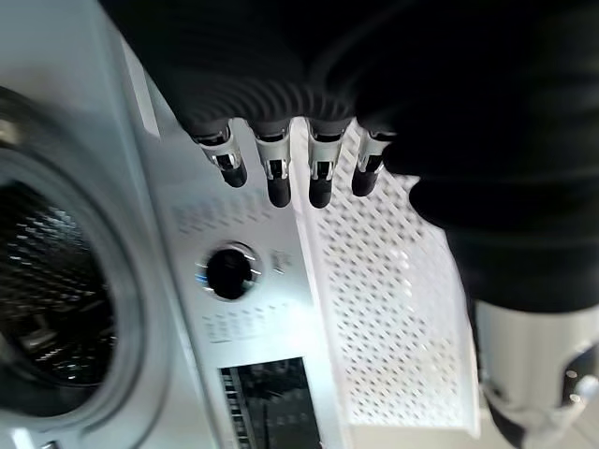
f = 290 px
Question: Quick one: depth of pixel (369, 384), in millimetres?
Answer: 364 millimetres

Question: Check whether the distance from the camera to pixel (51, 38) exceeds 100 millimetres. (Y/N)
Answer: Y

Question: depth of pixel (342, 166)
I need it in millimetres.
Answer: 294 millimetres

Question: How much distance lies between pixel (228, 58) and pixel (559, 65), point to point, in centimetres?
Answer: 6.9 centimetres

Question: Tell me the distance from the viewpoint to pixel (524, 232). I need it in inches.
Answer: 2.5 inches

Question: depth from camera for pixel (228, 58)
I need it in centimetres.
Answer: 7.6 centimetres

